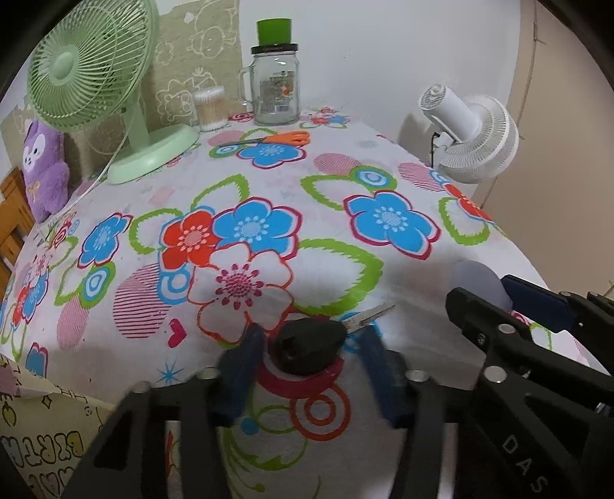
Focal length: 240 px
[request] Give me the range from the camera to the spot at 478,306. Measure in centimeters. Leave out the unit.
[reply] 8
[request] checking depth order, the spot at 347,366 or the spot at 174,250 nearer the camera?
[reply] spot at 347,366
[request] Tell me which of the spot at 234,363 and the spot at 259,206 sits nearer to the lens.
[reply] spot at 234,363
